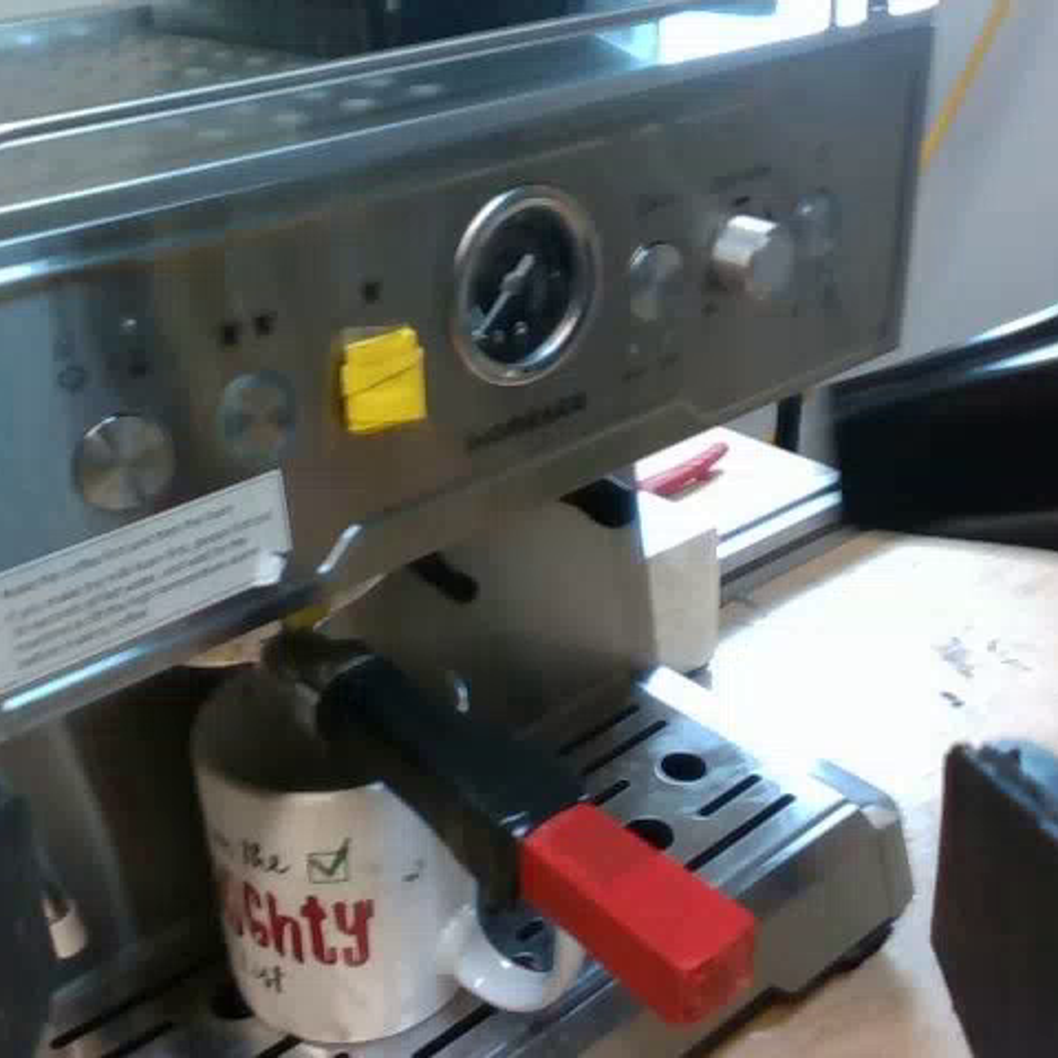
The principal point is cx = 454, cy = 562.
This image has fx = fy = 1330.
so where's the pressure gauge relative to the camera? x, y, z please, in inches, axes x right, y down, z forward. -> (0.7, -2.7, 11.9)
The camera defines the axes x right, y down, z forward. What's the position of the white instruction label relative to it in inches? -> (-2.7, 0.2, 10.2)
quick one: x, y, z of the white mug from the camera in inches? axes x right, y down, z forward. -> (-1.1, 4.0, 14.6)
If the camera's axes are x right, y down, z forward, what are the coordinates of the round knob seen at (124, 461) relative to the camera, in inches? -> (-2.4, -0.7, 9.9)
